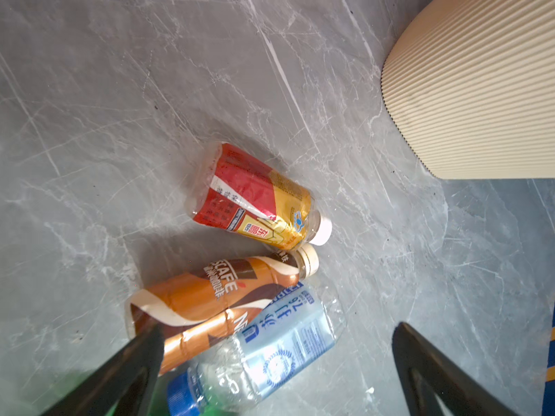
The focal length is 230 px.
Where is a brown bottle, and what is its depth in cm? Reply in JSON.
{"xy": [207, 302], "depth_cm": 17.0}
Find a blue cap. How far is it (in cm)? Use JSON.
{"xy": [181, 402], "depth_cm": 18.0}
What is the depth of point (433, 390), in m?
0.075
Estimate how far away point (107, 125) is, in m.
0.194
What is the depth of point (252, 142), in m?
0.240
